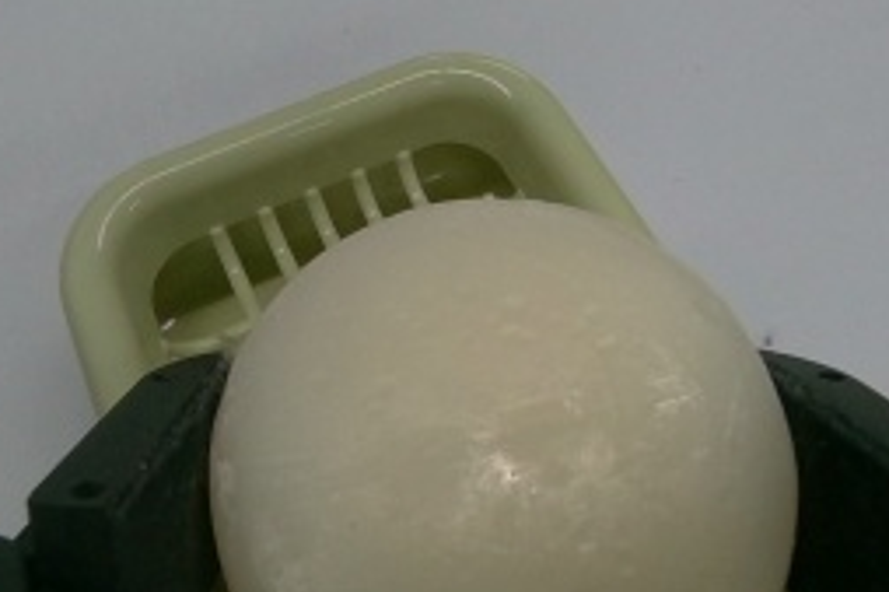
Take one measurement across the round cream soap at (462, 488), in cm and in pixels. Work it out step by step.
Real size: about 5.9 cm
Endpoints: (215, 488), (792, 488)
Size in the image = 792 - 215 = 577 px
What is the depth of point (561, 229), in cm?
8.4
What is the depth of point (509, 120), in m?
0.127
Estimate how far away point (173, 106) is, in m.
0.163
